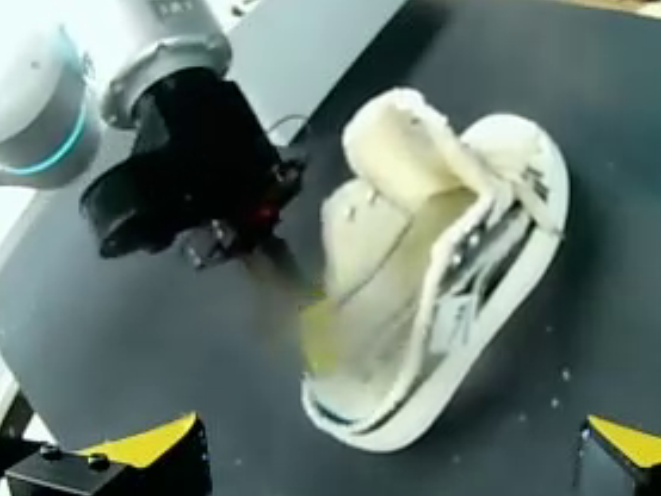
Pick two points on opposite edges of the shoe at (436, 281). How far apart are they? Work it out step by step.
Physical size ≈ 12.9 cm
Opposite edges: (326, 254), (520, 302)
Size in the image = √((520 - 326)² + (302 - 254)²) = 200 px
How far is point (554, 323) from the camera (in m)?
0.32
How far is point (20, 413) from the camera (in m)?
1.32
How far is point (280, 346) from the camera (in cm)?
37.3
